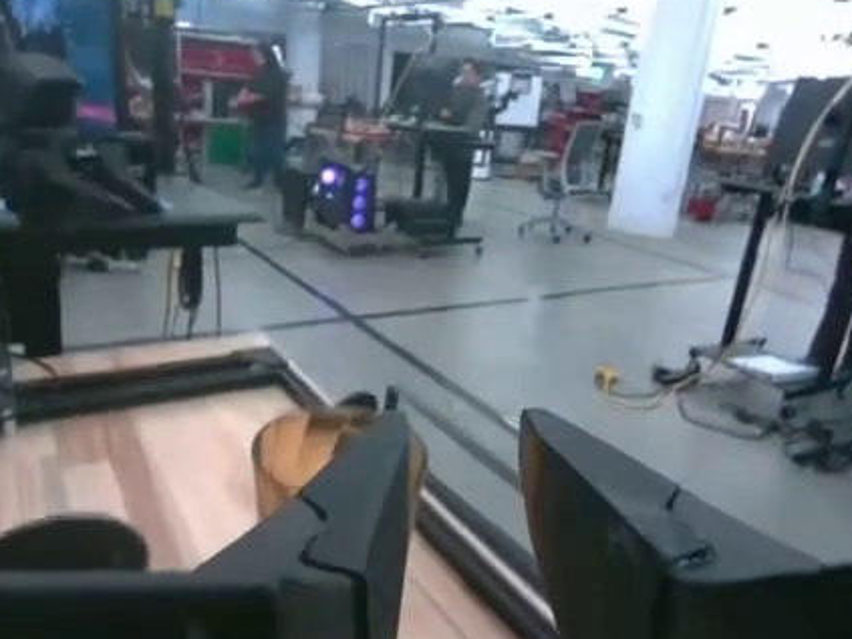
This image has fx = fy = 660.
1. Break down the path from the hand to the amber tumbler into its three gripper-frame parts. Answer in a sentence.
The amber tumbler is 67 millimeters left, 137 millimeters down and 219 millimeters forward.
